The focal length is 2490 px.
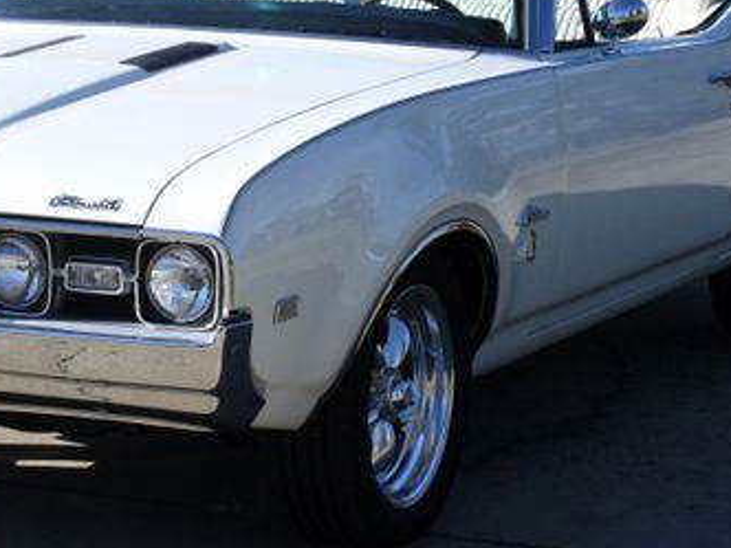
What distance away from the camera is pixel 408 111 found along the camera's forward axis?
5.45 meters

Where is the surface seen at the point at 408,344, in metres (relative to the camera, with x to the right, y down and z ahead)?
(0.10, 0.16, 5.55)

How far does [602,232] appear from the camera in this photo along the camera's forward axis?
6.33 m

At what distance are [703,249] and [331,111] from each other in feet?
6.57

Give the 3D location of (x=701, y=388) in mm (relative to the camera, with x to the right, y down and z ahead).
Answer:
(964, 328, 7217)

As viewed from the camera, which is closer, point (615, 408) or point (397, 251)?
point (397, 251)

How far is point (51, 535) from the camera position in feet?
18.5

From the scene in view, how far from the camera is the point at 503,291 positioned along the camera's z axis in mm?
5833

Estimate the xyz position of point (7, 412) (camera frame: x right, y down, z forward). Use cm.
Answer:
(-74, 29, 512)

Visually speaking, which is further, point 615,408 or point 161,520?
point 615,408

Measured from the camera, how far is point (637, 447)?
6512 mm

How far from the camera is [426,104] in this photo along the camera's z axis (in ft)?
18.2

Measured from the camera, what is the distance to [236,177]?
16.1 feet

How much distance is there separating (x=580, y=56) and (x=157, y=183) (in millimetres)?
1794

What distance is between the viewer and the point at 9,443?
21.2 ft

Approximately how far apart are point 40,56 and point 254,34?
57 centimetres

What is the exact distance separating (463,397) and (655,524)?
0.55m

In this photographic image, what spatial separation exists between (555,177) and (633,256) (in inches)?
24.4

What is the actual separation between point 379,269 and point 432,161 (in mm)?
371

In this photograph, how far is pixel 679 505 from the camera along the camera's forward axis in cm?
595
